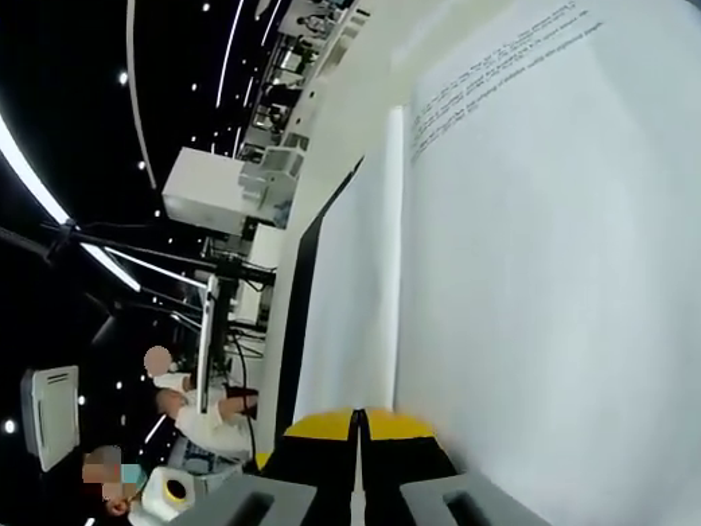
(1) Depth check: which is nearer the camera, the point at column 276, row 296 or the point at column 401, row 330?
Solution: point at column 401, row 330
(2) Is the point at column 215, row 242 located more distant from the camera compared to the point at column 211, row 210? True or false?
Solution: true
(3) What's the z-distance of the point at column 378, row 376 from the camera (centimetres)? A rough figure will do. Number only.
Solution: 13
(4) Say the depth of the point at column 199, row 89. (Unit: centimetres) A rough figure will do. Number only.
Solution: 364
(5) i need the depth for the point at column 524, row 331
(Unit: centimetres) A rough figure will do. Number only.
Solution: 7
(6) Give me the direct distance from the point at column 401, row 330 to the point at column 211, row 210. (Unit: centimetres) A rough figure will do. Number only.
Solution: 455
